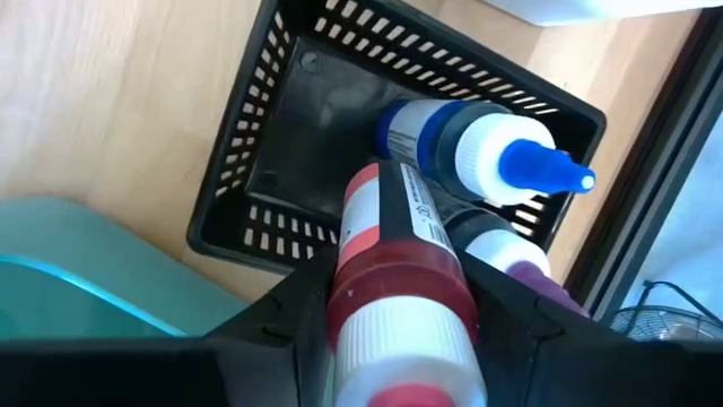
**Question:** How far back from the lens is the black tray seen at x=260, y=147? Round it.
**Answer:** Close to 0.18 m.

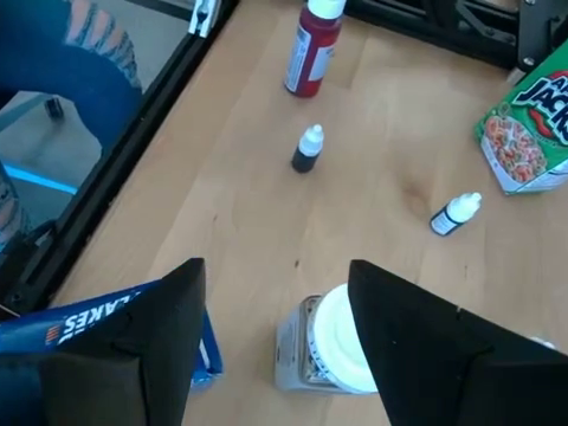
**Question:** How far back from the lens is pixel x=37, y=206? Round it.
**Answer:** Close to 1.08 m.

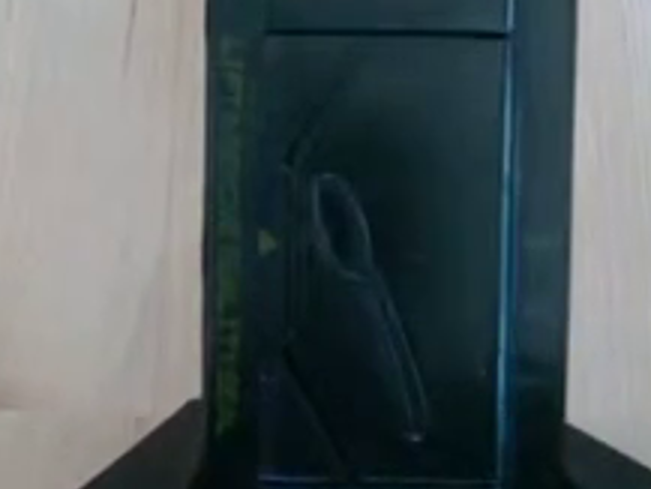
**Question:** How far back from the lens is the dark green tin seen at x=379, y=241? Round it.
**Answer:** Close to 0.08 m.

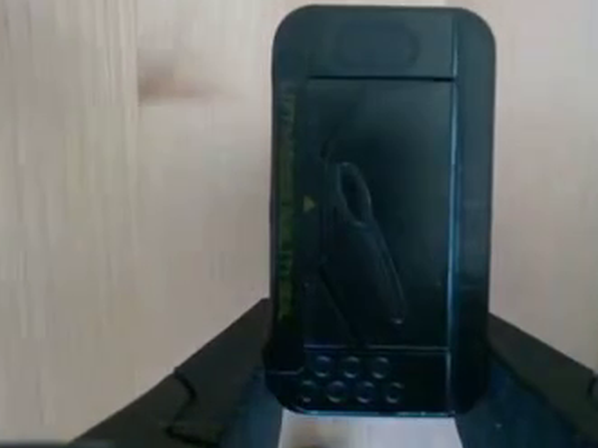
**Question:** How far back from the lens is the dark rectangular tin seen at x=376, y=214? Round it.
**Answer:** Close to 0.08 m.

